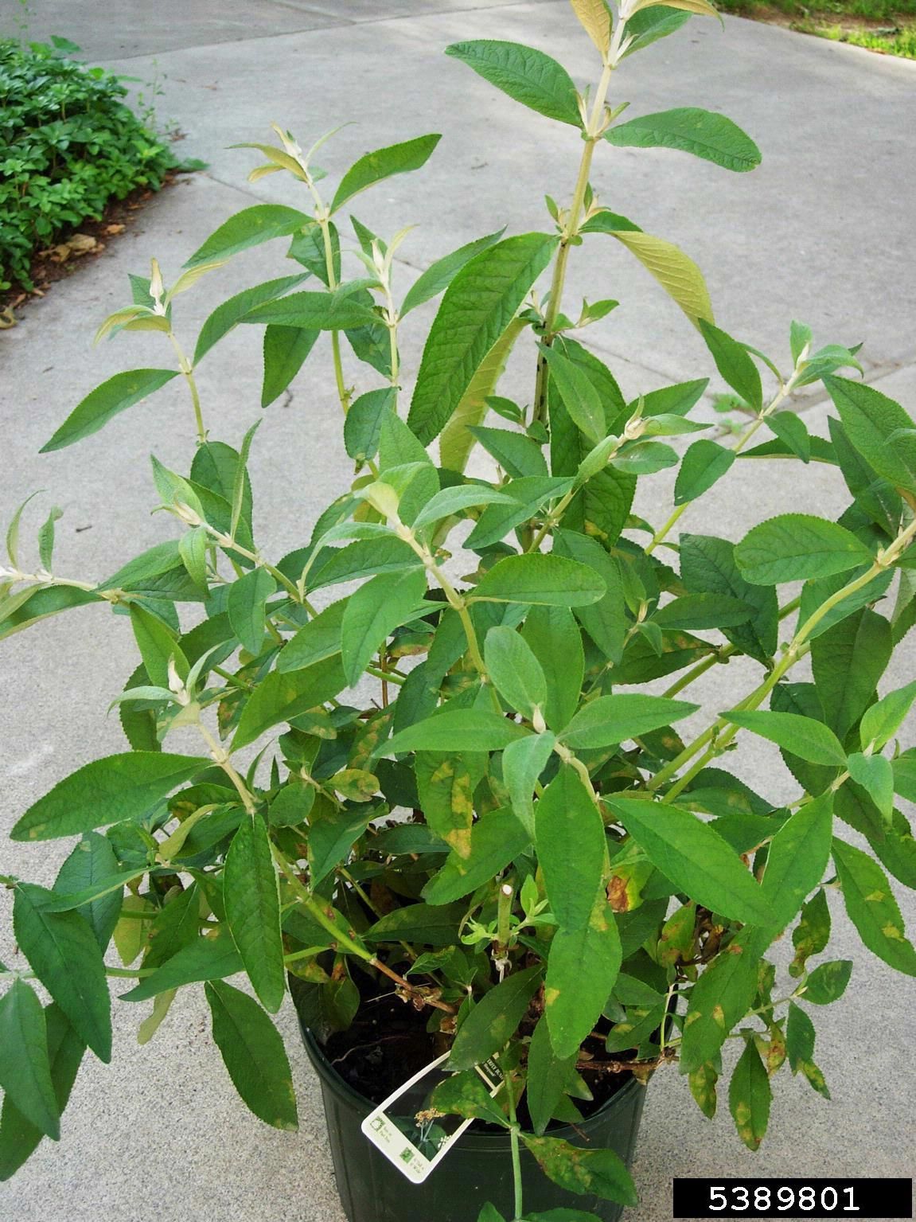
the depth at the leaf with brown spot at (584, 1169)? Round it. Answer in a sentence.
The range from the camera to the leaf with brown spot at (584, 1169) is 115 cm.
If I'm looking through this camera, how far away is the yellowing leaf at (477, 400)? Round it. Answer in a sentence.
The estimated depth of the yellowing leaf at (477, 400) from the camera is 116 cm.
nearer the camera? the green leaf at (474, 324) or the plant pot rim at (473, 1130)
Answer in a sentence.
Between the green leaf at (474, 324) and the plant pot rim at (473, 1130), the lens is nearest to the green leaf.
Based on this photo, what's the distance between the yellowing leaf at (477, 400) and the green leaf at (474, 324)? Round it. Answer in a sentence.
The yellowing leaf at (477, 400) and the green leaf at (474, 324) sit about 12 cm from each other.
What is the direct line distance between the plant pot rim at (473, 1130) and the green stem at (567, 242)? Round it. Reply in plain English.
Straight-line distance, the plant pot rim at (473, 1130) to the green stem at (567, 242): 57 cm.
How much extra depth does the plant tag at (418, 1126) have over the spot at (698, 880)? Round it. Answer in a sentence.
The difference in camera distance, the plant tag at (418, 1126) minus the spot at (698, 880), is 25 cm.
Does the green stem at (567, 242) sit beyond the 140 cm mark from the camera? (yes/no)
no
